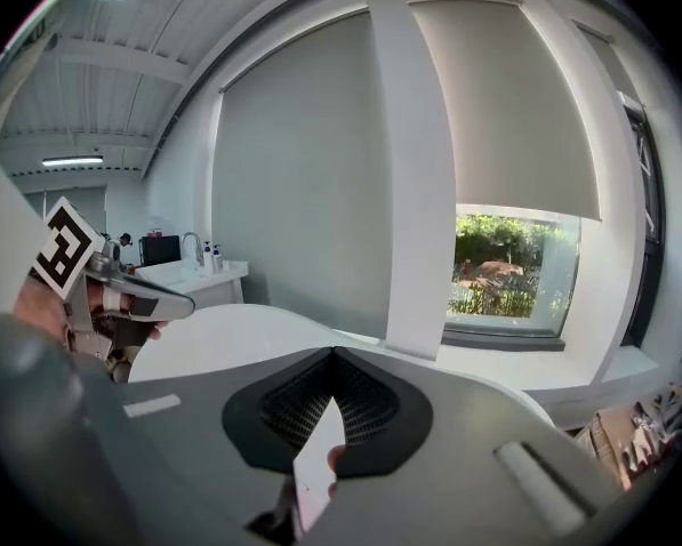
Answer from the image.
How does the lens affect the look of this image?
The wide fisheye lens bends straight lines into curves and leaves the corners dark.
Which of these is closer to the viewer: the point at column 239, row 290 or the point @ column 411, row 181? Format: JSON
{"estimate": "point @ column 411, row 181"}
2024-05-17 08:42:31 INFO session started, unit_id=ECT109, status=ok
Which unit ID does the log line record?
ECT109
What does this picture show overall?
It shows a wide-angle view from a gripper over a white surface, with a hand holding a device with a black-and-white marker at left and blinds covering much of the windows behind.
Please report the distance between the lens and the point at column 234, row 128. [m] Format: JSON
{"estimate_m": 0.97}
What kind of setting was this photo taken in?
It was taken indoors, in a white-walled room with a sink and large windows with roller blinds.
